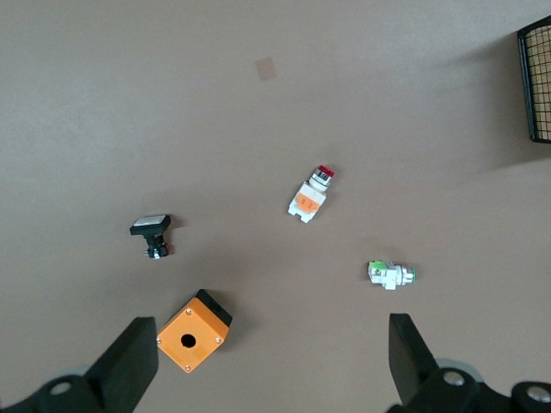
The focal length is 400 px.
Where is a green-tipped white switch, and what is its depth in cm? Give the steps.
Pixel: (389, 274)
Edges: (368, 275), (415, 275)
Apparent size = 415 - 368 = 47 px
Physical size ≈ 6.9 cm
Distance = focal length × physical size / apparent size = 400 × 6.9 / 47 = 58.7 cm
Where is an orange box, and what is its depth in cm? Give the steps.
Pixel: (193, 333)
Edges: (177, 314), (214, 351)
Apparent size = √((214 - 177)² + (351 - 314)²) = 52 px
Physical size ≈ 7.6 cm
Distance = focal length × physical size / apparent size = 400 × 7.6 / 52 = 58.5 cm
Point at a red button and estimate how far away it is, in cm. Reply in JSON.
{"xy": [312, 194], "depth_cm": 55.8}
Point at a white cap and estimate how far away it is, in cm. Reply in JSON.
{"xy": [152, 231], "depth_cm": 57.0}
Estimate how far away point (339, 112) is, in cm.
56.6
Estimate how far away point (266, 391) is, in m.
0.64
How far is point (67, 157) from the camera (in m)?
0.59
